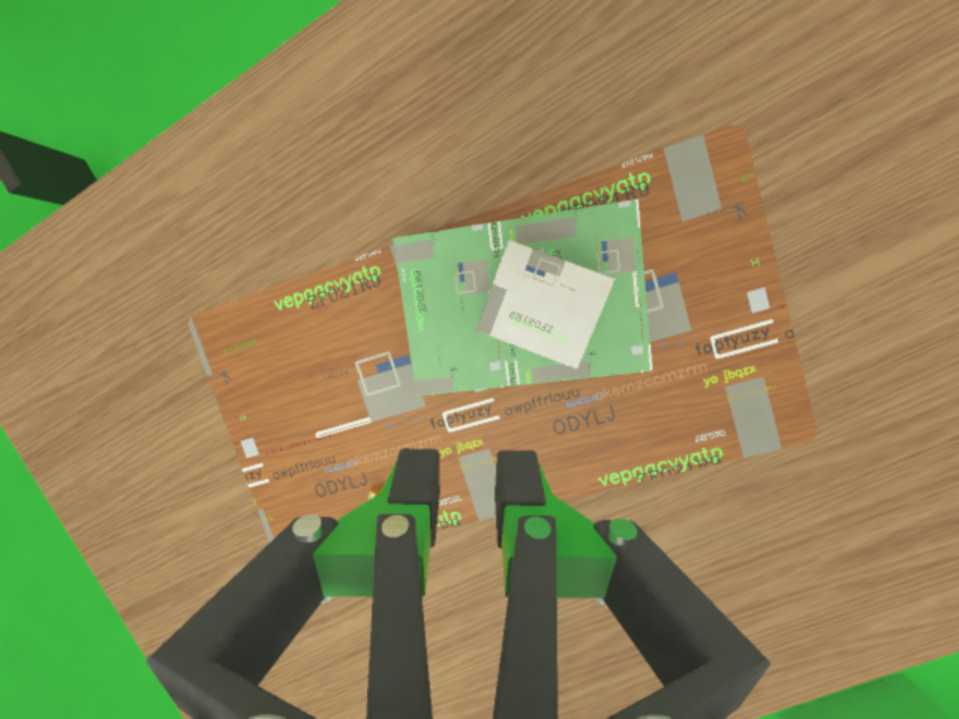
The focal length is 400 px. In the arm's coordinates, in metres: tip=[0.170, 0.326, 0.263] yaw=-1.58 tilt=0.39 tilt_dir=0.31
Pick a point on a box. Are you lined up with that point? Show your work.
Box: pixel (544, 304)
Spot straight below the gripper: (507, 358)
Gap right in the image ≈ 0.024 m
Gap up in the image ≈ 0.041 m
Image right, in the arm's axes = (cos(yaw), sin(yaw)) = (cos(-1.58), sin(-1.58)) = (-0.009, -1.000)
Image up, in the arm's axes = (-sin(yaw), cos(yaw)) = (1.000, -0.009)
Move = gap right × image right + gap up × image up = 0.024 × (-0.009, -1.000) + 0.041 × (1.000, -0.009) = (0.041, -0.024) m
New position = tip + move = (0.170, 0.326) + (0.041, -0.024) = (0.211, 0.302) m
Distance to move = √(0.041² + (-0.024)²) = 0.048 m
Lined up (within 0.02 m)? 0.048 ≥ 0.02, so no
